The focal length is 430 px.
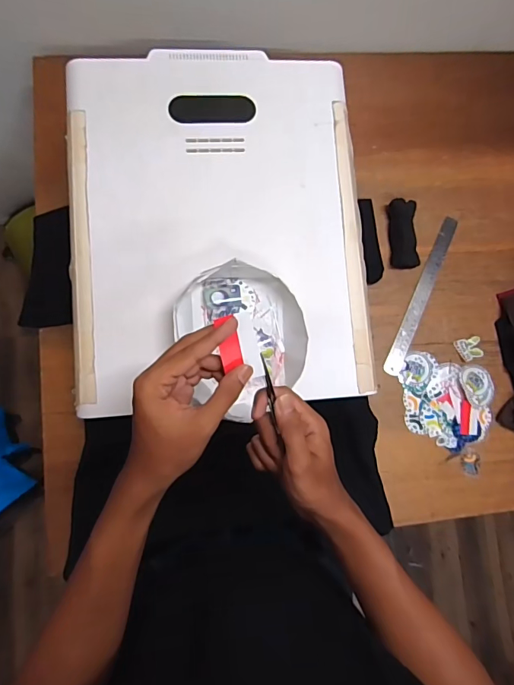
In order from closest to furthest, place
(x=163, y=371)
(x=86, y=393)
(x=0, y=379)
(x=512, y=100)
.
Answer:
(x=163, y=371)
(x=86, y=393)
(x=512, y=100)
(x=0, y=379)

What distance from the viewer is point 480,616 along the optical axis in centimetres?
149.7

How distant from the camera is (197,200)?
60.8 centimetres

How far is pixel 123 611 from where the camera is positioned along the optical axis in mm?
368

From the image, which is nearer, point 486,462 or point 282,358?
point 282,358

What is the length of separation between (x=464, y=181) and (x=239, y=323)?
0.681 metres

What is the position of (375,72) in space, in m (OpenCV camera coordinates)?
(0.238, -0.540, 0.865)

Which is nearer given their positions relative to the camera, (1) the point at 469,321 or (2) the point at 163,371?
(2) the point at 163,371

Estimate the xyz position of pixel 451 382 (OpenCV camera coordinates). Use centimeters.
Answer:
(34.7, 7.1, 77.4)

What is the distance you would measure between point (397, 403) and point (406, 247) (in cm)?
28.4

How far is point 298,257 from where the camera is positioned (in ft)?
2.024

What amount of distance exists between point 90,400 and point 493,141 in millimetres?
873

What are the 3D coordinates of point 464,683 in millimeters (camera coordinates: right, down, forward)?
(182, 300, 380)

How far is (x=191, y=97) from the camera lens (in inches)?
24.48

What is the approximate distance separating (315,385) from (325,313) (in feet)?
0.333

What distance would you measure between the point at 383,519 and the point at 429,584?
99.4 cm

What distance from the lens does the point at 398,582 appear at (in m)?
0.403

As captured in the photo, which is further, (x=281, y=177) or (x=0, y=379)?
(x=0, y=379)

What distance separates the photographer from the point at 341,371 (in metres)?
0.596

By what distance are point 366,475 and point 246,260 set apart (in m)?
0.400

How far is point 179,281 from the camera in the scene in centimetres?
59.4

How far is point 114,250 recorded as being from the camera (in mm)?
581

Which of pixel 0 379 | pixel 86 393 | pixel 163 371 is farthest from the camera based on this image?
pixel 0 379
